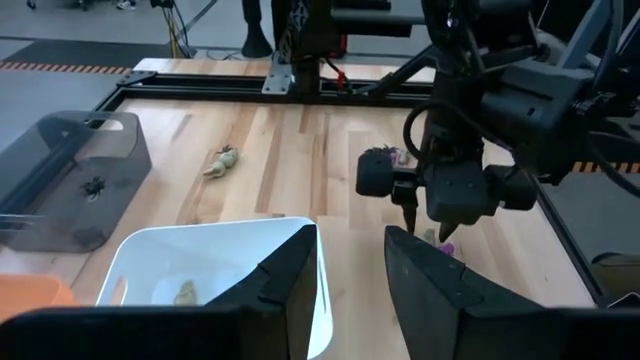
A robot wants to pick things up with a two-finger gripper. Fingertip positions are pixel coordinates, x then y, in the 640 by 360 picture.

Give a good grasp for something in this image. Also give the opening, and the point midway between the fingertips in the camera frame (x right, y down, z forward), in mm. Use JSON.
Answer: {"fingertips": [[209, 159], [241, 171]], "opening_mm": 61, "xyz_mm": [-151, -27, 502]}

